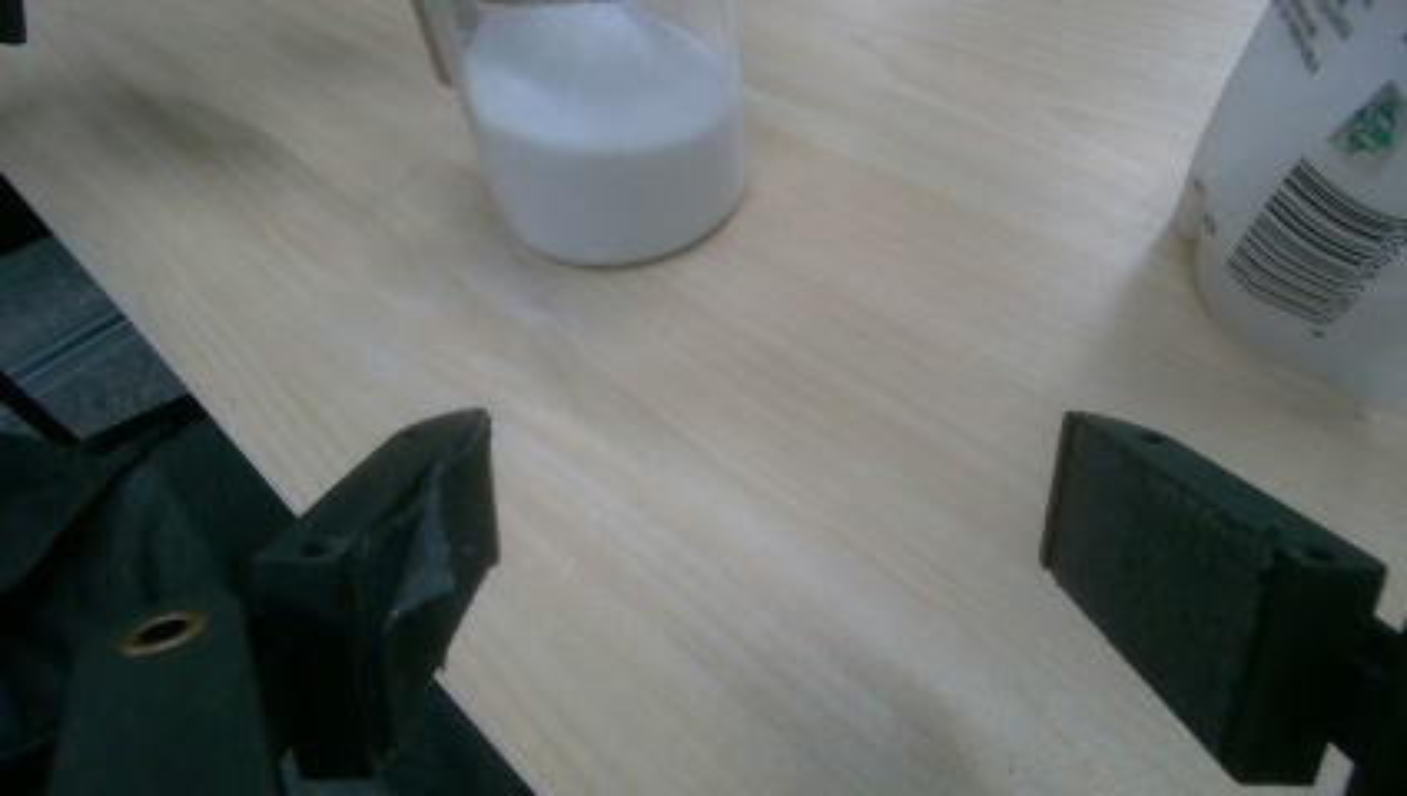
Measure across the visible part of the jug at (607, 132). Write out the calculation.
Real span ≈ 7.3 cm
Endpoints: (472, 132), (741, 132)
Span in pixels = 741 - 472 = 269 px
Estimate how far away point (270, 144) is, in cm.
27.5
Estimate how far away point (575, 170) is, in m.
0.185
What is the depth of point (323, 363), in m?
0.199
